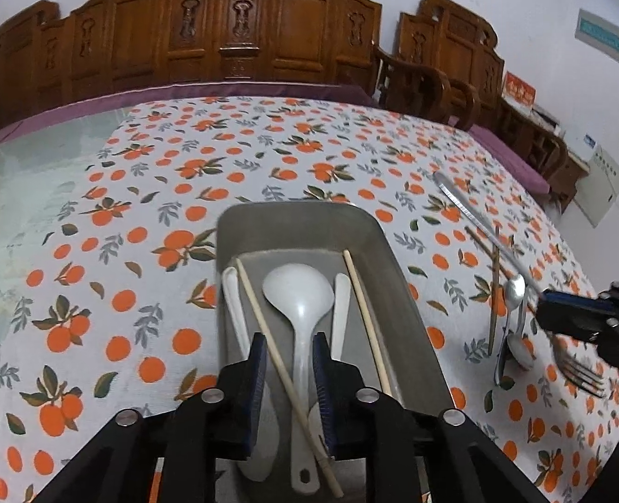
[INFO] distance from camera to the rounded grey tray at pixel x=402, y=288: 18.6 cm
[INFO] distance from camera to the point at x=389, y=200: 34.3 cm
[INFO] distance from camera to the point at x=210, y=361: 17.6 cm
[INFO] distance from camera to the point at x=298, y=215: 22.9 cm
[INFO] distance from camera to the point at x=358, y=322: 21.6 cm
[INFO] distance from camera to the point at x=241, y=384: 8.7 cm
